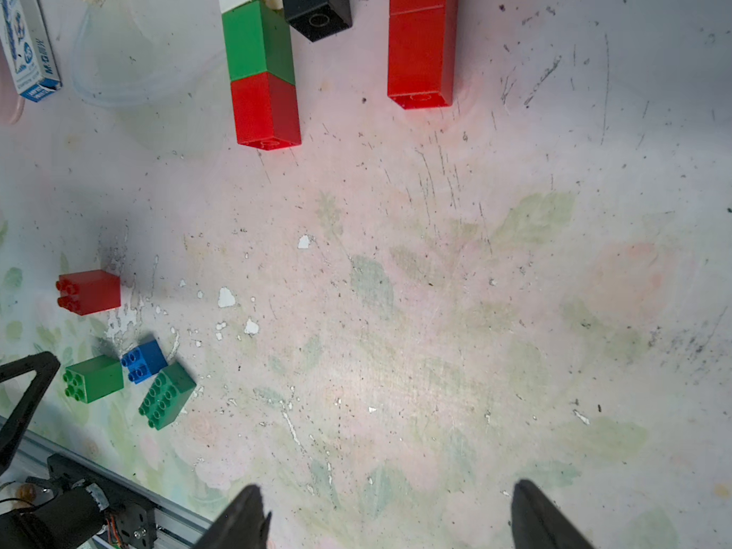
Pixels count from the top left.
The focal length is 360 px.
Query: Measure the straight-line distance from the spot at pixel (508, 297) to the spot at pixel (152, 137). Report lengths in cm. Return JSON.
Result: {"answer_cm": 33.5}
Query: Looking at this photo, is the spot at pixel (435, 184) farther from the camera than the spot at pixel (152, 137)? Return JSON.
Result: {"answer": false}
Query: What's the camera depth reading for the spot at pixel (508, 297) in cm? Return JSON.
Result: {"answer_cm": 23.4}
Query: What's the camera depth reading for the spot at pixel (249, 267) in cm? Return JSON.
Result: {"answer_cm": 31.8}
Query: What's the spatial distance between the spot at pixel (435, 184) and the spot at pixel (536, 111) in cm? Return JSON.
Result: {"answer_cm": 7.0}
